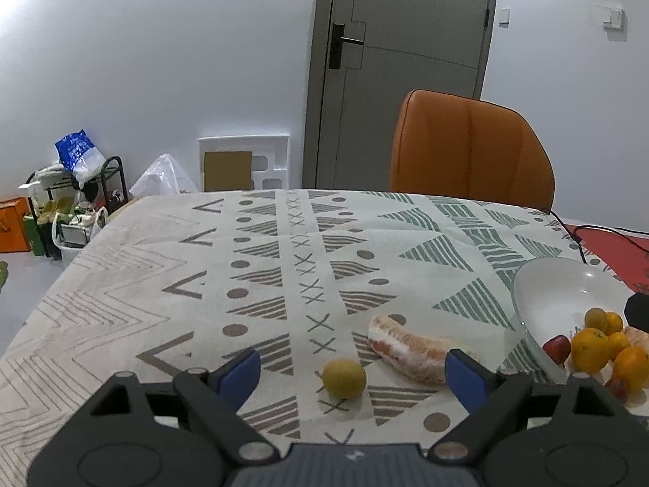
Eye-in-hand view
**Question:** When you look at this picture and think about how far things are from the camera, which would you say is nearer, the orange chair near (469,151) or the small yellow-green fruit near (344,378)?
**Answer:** the small yellow-green fruit

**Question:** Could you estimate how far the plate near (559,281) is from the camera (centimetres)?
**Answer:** 30.4 cm

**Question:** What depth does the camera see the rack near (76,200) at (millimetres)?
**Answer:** 1280 mm

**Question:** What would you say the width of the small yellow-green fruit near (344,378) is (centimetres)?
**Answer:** 2.8 cm

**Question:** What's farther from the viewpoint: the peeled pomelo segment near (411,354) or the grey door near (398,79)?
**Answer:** the grey door

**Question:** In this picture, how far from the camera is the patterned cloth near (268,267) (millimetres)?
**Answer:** 308 mm

